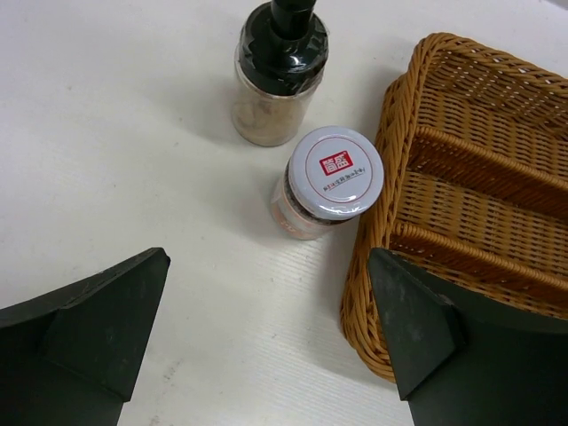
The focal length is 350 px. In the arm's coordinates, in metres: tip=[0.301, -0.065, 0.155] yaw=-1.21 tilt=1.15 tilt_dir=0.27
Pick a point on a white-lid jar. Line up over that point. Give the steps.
White-lid jar: pixel (335, 177)
Where the gripper would land: (238, 281)
Gap right in the picture ~ 0.052 m
Gap up in the picture ~ 0.058 m
Picture right, in the arm's axes = (cos(yaw), sin(yaw)) = (cos(-1.21), sin(-1.21)) = (0.353, -0.936)
Picture up, in the arm's axes = (-sin(yaw), cos(yaw)) = (0.936, 0.353)
Move = gap right * picture right + gap up * picture up = 0.052 * (0.353, -0.936) + 0.058 * (0.936, 0.353) = (0.073, -0.028) m
New position = tip + move = (0.301, -0.065) + (0.073, -0.028) = (0.374, -0.093) m
Length of the move = sqrt(0.073**2 + (-0.028)**2) = 0.078 m
Lined up to begin with (within 0.02 m)? 0.078 >= 0.02, so no
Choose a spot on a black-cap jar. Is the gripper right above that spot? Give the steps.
Black-cap jar: pixel (280, 72)
Where the gripper would land: (238, 281)
Gap right in the picture ~ 0.014 m
Gap up in the picture ~ 0.122 m
Picture right, in the arm's axes = (cos(yaw), sin(yaw)) = (cos(-1.21), sin(-1.21)) = (0.353, -0.936)
Picture up, in the arm's axes = (-sin(yaw), cos(yaw)) = (0.936, 0.353)
Move = gap right * picture right + gap up * picture up = 0.014 * (0.353, -0.936) + 0.122 * (0.936, 0.353) = (0.119, 0.030) m
New position = tip + move = (0.301, -0.065) + (0.119, 0.030) = (0.420, -0.035) m
Length of the move = sqrt(0.119**2 + 0.030**2) = 0.123 m
Lined up (within 0.02 m)? 0.123 >= 0.02, so no
